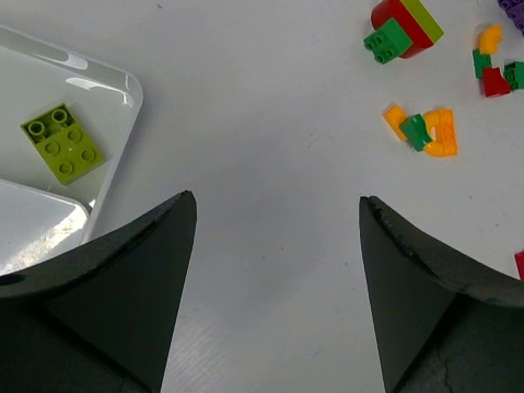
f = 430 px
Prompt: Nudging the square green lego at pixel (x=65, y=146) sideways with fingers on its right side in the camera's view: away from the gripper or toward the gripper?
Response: away from the gripper

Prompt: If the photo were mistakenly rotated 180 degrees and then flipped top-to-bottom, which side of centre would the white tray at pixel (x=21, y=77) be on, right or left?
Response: right

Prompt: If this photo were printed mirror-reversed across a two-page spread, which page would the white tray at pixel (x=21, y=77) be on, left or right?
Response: right

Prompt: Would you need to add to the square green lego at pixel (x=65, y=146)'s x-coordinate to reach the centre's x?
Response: yes

